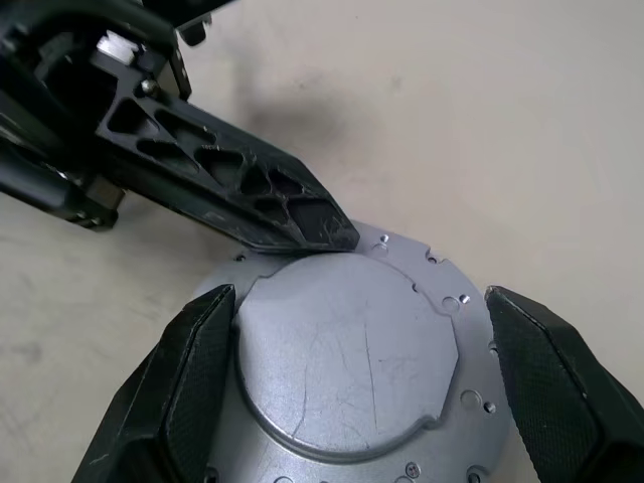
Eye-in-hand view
Euclidean the lid near column 347, row 352–point column 262, row 412 ... 23 mm
Euclidean point column 508, row 313–point column 327, row 254 ... 50 mm
Euclidean point column 439, row 425–point column 467, row 372 ... 15 mm
Euclidean point column 381, row 425–point column 203, row 427 ... 37 mm
far object point column 381, row 425 vs point column 327, row 254 ... point column 327, row 254
the lid near column 347, row 352 distance to camera ... 94 mm
point column 262, row 412 camera distance ... 86 mm
